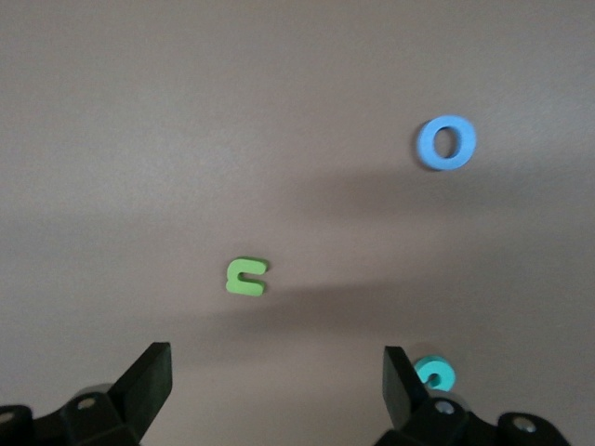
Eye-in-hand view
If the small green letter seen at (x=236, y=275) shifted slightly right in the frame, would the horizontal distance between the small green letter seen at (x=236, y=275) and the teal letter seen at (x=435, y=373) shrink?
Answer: Yes.
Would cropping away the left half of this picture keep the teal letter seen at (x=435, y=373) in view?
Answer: Yes.
